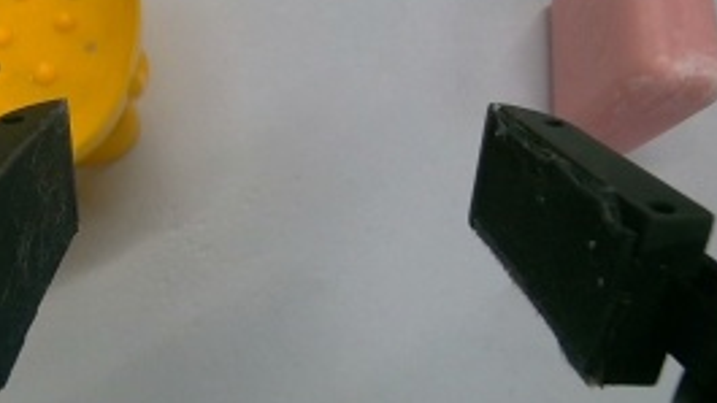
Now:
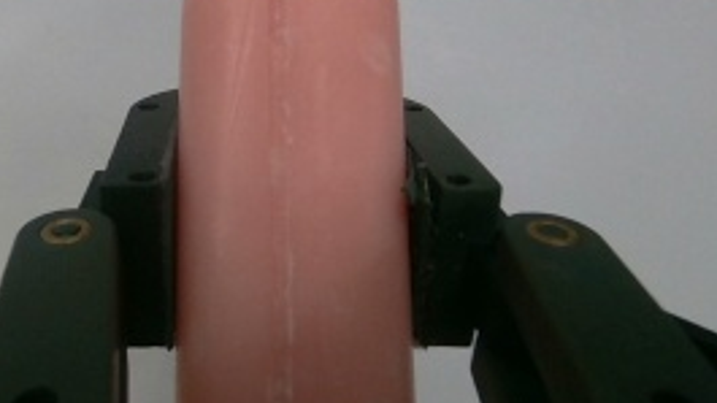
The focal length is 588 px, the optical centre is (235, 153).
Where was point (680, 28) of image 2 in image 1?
out of view
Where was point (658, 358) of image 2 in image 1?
on the gripper
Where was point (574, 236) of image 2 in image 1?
on the gripper
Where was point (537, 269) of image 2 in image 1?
on the gripper
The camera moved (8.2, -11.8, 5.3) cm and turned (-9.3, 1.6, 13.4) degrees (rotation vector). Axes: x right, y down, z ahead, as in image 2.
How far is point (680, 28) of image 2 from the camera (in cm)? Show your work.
Match in image 1: out of view, so can't triangulate
Depth: about 19.7 cm
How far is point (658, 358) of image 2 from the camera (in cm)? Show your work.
Match in image 1: it moves with the camera, so can't triangulate
Depth: about 5.5 cm
